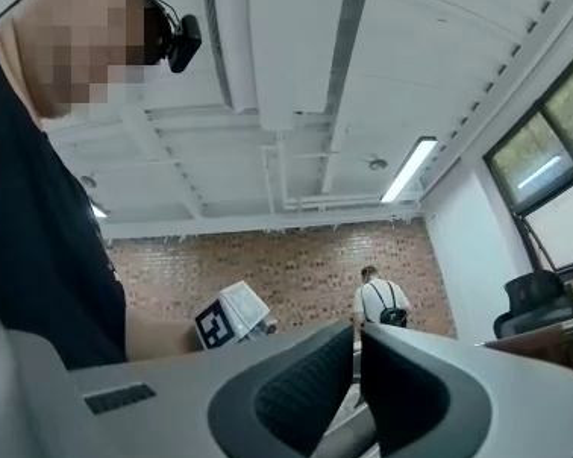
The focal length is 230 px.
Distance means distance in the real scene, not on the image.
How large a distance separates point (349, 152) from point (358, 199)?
0.69m

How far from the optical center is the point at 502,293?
1565 mm

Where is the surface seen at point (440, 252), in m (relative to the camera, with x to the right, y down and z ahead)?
(2.073, 0.365, 2.660)

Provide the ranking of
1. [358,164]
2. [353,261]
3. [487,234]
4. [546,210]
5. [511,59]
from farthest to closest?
[353,261]
[358,164]
[487,234]
[546,210]
[511,59]

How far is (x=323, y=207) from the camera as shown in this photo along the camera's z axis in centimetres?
302.4

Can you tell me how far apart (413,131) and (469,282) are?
1.91m

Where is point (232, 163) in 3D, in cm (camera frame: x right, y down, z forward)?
(-61.4, -71.4, 257.5)

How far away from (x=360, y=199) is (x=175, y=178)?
218.4 centimetres

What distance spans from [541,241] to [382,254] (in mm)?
1940

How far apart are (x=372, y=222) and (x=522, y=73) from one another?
8.292 feet

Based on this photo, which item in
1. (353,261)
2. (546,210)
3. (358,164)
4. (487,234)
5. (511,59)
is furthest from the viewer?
(353,261)

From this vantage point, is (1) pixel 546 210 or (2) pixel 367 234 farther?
(2) pixel 367 234

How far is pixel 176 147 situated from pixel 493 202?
334.2cm

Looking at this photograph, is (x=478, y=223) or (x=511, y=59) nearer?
(x=511, y=59)

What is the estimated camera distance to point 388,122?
6.278ft

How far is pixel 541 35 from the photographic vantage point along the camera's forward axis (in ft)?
2.16

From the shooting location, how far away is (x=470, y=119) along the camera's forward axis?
1677mm

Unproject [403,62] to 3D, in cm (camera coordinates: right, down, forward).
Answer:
(81.9, -130.2, 134.4)

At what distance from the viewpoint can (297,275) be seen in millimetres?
2963

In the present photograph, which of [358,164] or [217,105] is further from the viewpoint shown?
[358,164]

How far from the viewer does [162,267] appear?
10.221 ft

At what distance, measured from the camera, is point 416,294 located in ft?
8.56

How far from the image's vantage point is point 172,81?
5.271ft
